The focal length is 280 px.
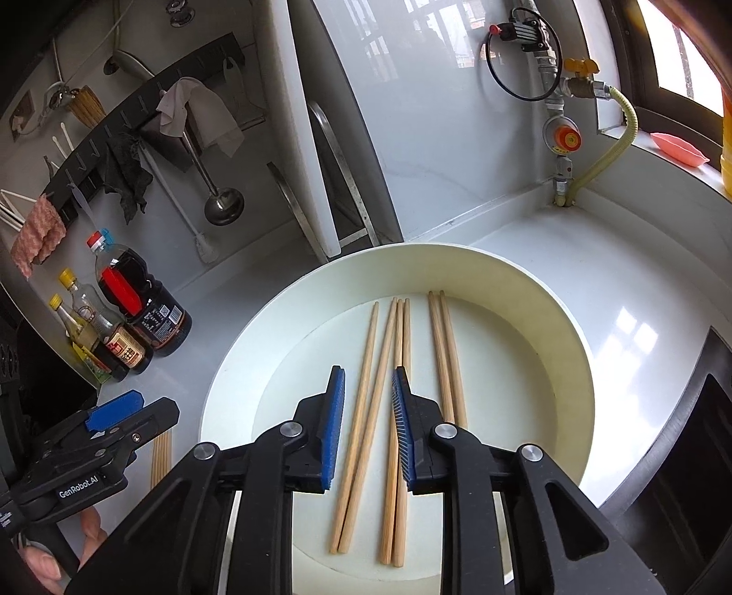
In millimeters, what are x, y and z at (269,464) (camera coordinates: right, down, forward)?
(-26, 40, 62)

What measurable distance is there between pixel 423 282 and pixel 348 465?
0.603 feet

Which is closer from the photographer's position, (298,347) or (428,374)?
(428,374)

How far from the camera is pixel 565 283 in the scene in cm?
26.4

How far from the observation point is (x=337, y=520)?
0.520 feet

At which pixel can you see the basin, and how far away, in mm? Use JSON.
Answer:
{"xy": [567, 339], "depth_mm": 153}

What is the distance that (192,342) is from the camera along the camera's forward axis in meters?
0.42

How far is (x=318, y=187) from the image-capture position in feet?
0.83

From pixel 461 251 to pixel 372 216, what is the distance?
14.8cm

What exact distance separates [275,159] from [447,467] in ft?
1.71

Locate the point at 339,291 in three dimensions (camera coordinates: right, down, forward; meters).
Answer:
(-0.029, -0.021, 0.294)

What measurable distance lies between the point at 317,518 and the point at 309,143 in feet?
1.04

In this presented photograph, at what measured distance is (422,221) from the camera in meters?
0.33

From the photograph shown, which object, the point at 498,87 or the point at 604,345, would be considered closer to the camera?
the point at 604,345

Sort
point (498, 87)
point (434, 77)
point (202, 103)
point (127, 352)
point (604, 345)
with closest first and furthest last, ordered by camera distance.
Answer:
point (604, 345)
point (434, 77)
point (498, 87)
point (202, 103)
point (127, 352)

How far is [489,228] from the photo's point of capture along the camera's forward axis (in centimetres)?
35.5

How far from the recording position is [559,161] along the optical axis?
28.2cm

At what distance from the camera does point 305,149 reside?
229 millimetres
